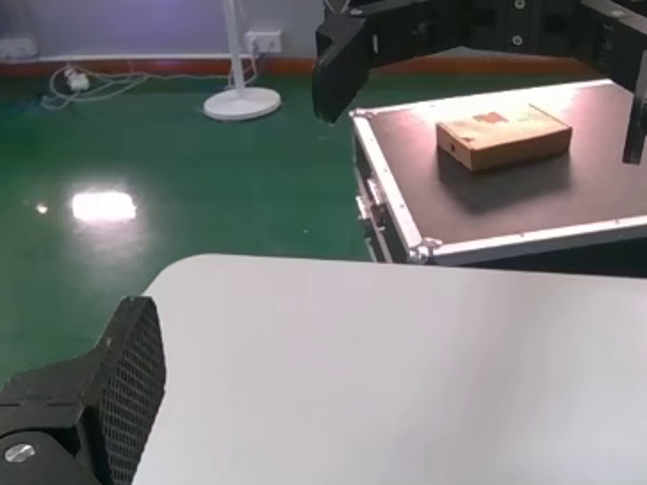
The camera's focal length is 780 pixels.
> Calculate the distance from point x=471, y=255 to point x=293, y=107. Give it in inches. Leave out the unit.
100.5
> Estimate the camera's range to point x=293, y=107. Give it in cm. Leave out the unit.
364.5
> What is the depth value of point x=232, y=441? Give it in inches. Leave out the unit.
25.9
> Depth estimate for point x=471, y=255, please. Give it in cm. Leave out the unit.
120.2
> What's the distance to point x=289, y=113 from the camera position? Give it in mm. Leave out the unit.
3588
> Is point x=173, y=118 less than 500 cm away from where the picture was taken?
yes
